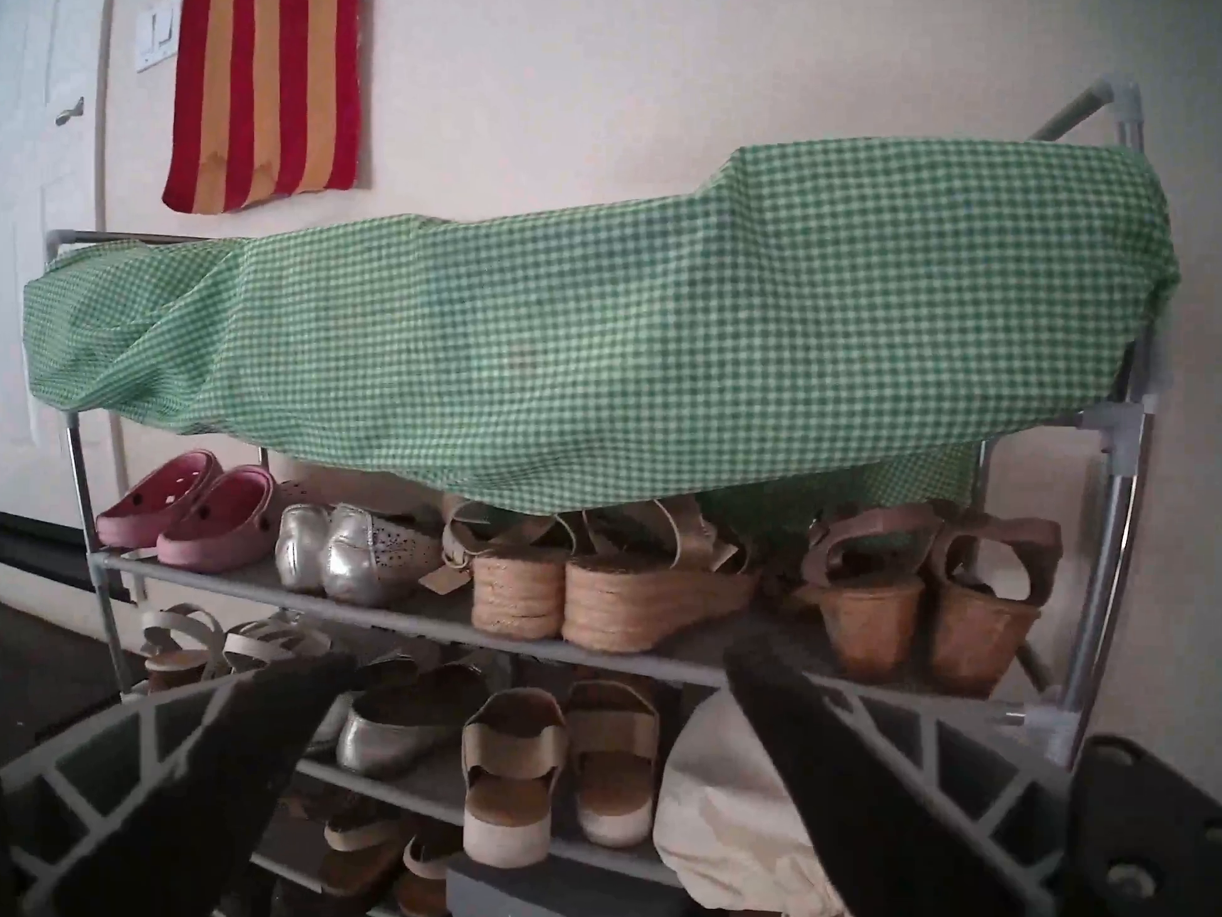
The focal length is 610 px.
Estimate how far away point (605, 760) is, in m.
0.508
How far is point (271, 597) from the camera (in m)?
0.518
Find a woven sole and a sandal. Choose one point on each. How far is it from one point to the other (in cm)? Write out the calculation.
Woven sole: at (622, 603), depth ≈ 38.3 cm
Sandal: at (517, 741), depth ≈ 48.6 cm
Gap across the image ≈ 14.8 cm
Depth gap = 48.6 - 38.3 = 10.3 cm
Distance = sqrt(gap across the image^2 + depth gap^2) = sqrt(14.8^2 + 10.3^2) = 18.0 cm
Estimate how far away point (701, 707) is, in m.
0.521
